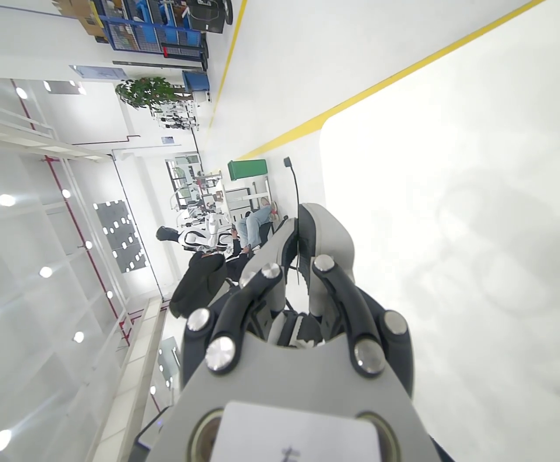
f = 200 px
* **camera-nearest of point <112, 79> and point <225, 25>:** Point <225, 25>
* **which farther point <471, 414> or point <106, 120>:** Point <106, 120>
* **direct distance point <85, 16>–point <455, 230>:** 18.2 ft
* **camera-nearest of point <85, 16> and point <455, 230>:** Point <455, 230>
